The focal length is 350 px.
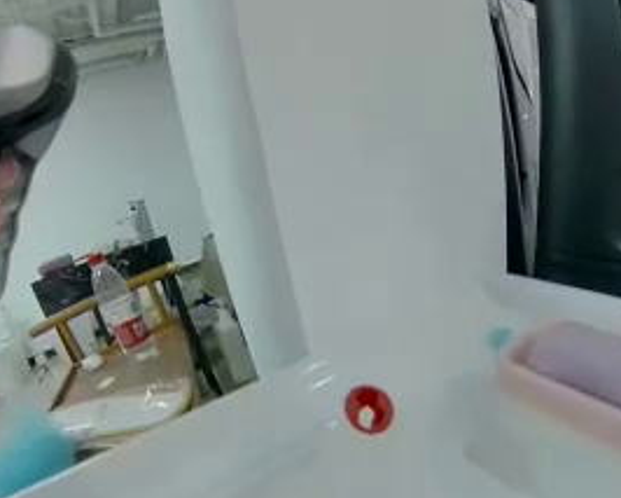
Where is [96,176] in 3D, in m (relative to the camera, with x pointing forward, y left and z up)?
(3.345, 2.043, 0.768)

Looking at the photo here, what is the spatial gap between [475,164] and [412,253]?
0.348 ft

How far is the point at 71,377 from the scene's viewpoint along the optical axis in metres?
0.726

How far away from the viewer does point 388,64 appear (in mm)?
250

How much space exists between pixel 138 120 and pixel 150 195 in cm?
73.3

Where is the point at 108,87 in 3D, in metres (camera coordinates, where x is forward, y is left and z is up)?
(3.316, 1.943, 1.618)

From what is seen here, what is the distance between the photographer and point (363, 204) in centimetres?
25.3

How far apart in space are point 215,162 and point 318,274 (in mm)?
148

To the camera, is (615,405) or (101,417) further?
(101,417)

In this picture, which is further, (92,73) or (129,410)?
(92,73)

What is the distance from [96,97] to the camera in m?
3.288

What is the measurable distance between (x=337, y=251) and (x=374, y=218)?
3.9 centimetres

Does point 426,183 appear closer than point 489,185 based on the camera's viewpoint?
Yes

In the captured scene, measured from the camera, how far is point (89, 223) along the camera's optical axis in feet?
10.979

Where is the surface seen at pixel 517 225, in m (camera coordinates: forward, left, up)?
(0.726, -0.457, 0.073)

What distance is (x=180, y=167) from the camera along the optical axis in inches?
141.57

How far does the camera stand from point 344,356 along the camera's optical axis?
0.820 feet

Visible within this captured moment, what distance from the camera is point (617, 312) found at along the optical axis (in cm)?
18.5

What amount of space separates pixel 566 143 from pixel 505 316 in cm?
32.1

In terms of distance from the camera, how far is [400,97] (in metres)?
0.258

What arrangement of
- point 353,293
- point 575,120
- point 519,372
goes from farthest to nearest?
point 575,120 → point 353,293 → point 519,372

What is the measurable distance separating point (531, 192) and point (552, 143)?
36.3 cm

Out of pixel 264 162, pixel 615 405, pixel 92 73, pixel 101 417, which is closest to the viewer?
pixel 615 405
